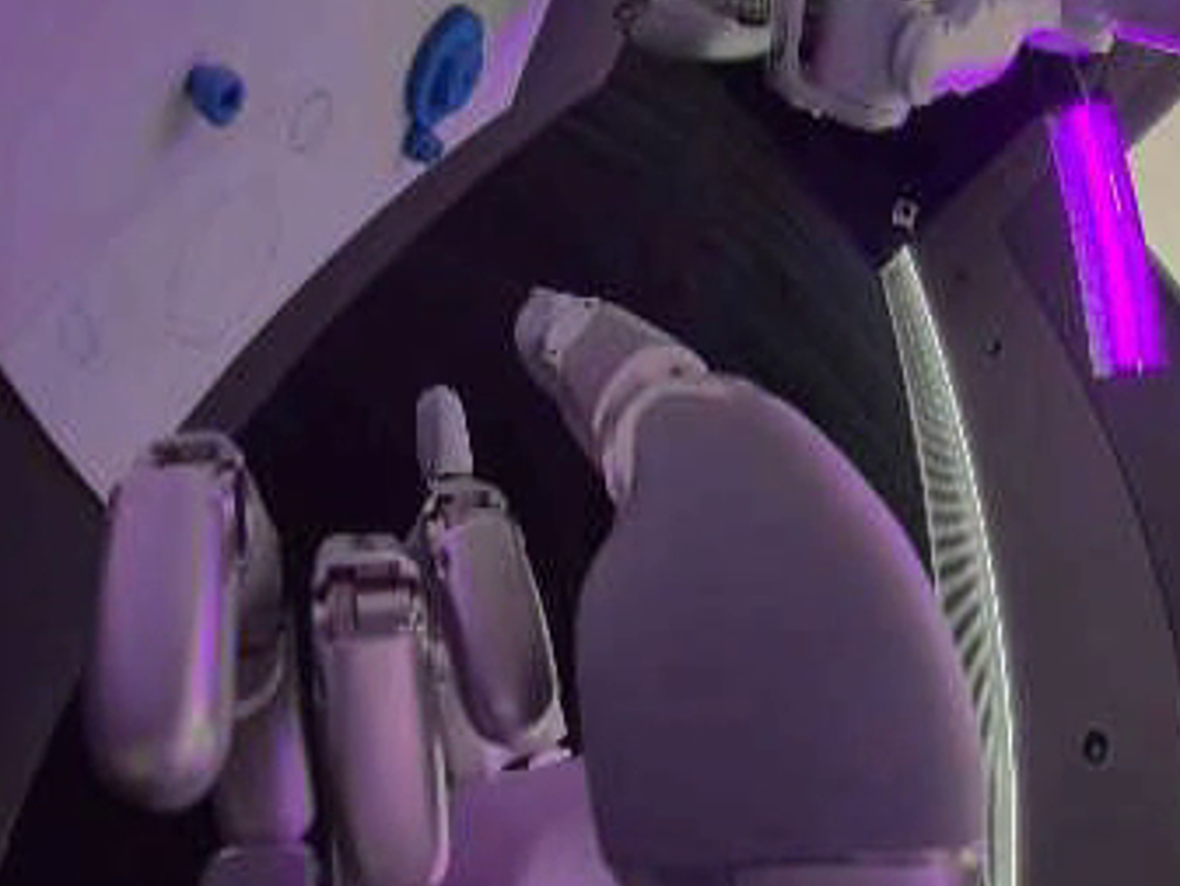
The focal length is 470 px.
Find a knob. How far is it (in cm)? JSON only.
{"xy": [442, 71], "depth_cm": 22.2}
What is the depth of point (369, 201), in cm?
26.0
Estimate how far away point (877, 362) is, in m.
2.171
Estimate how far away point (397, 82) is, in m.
0.206
